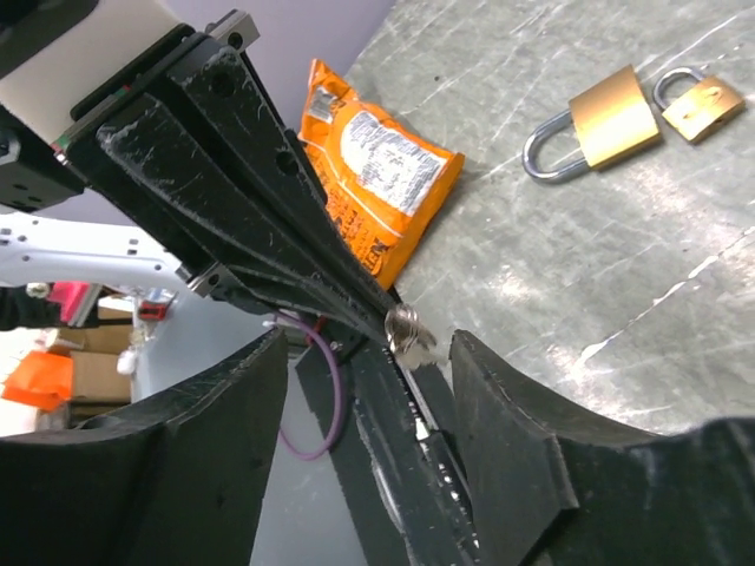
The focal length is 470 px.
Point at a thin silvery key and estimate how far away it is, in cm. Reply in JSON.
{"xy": [413, 342], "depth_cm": 16.6}
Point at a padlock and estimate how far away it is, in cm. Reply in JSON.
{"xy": [611, 117], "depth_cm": 34.3}
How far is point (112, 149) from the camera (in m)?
0.135
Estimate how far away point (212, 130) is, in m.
0.153
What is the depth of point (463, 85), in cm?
48.1
